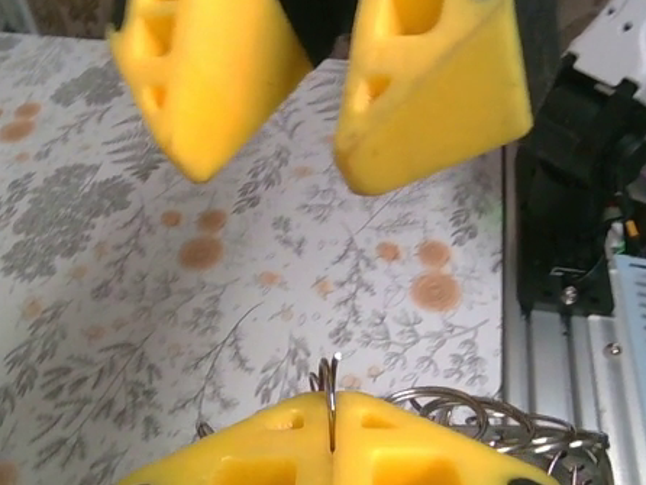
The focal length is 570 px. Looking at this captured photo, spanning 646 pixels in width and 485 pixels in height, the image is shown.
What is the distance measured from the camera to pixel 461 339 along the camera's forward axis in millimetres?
430

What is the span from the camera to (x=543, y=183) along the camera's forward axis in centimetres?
45.2

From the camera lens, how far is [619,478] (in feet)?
1.175

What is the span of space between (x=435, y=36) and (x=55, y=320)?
1.445 ft

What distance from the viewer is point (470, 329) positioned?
1.429 feet

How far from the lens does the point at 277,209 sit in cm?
53.1

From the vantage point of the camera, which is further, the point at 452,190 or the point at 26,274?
the point at 452,190

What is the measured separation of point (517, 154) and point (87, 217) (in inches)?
16.64

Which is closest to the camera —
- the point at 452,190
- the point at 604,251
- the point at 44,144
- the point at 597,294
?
the point at 597,294

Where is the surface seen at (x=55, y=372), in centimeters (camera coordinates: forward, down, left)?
(42.0, 9.6, 19.8)

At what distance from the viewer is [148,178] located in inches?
22.29

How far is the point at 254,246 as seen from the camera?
1.640 feet

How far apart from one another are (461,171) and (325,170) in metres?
0.136

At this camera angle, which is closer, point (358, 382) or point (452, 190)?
point (358, 382)

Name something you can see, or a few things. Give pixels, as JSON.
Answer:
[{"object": "keyring coils", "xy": [513, 424]}]

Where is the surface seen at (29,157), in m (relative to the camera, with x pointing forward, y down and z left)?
(0.596, -0.092, 0.315)

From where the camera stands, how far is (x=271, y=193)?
1.795ft

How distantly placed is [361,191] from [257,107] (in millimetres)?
50
